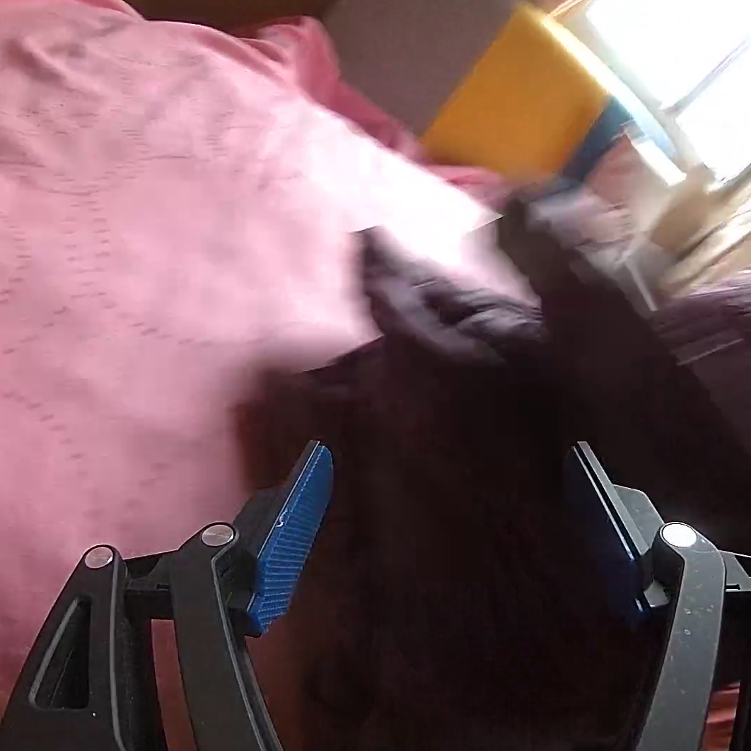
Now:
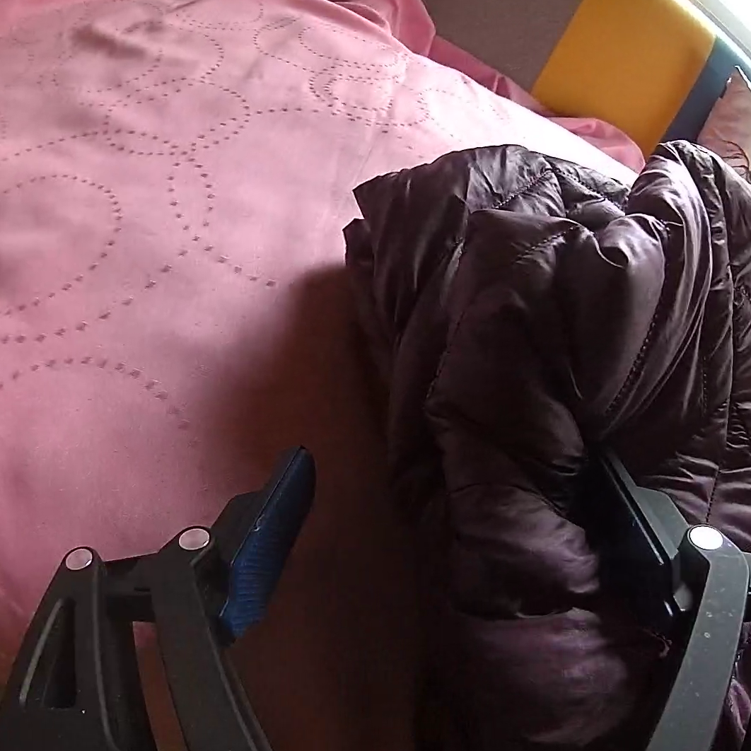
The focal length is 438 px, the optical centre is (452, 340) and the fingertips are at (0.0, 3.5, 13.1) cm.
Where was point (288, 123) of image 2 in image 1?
[179, 171]
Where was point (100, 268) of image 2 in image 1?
[5, 303]
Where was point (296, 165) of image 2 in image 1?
[181, 215]
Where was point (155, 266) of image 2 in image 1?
[53, 307]
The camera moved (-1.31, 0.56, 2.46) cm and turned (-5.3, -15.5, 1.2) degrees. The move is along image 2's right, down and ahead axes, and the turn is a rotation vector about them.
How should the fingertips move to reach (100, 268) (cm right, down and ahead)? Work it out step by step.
Match in image 1: (5, 303)
Lens distortion: too large to triangulate
Depth by eye ~ 13.8 cm
Right of the camera ~ -14.9 cm
Down from the camera ~ -3.0 cm
Offset = (right, down, depth) - fingertips = (-14.9, -3.0, 13.8) - (0.0, 3.5, 13.1) = (-14.9, -6.5, 0.7) cm
Between the fingers? no
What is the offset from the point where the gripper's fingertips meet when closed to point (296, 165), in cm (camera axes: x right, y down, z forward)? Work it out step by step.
Match in image 1: (181, 215)
Lens distortion: large, but it has little effect on this depth
Corrected for the turn = (181, 215) rotated by (5.3, 15.5, -1.2) degrees = (317, 191)
Parallax in y = 191 - 165 = 26 px
Pixels from centre = 191 - 340 = -149 px
Depth = (focal length * move down - pixels from centre * move ahead) / parallax = (438 * 0.56 - (-149) * 2.46) / 26 = (245.28 - (-366.54)) / 26 = 611.82 / 26 = 23.5 cm
Right of the camera ~ -9.3 cm
Down from the camera ~ -10.5 cm
Offset = (right, down, depth) - fingertips = (-9.3, -10.5, 23.5) - (0.0, 3.5, 13.1) = (-9.3, -14.0, 10.4) cm
Between the fingers? no
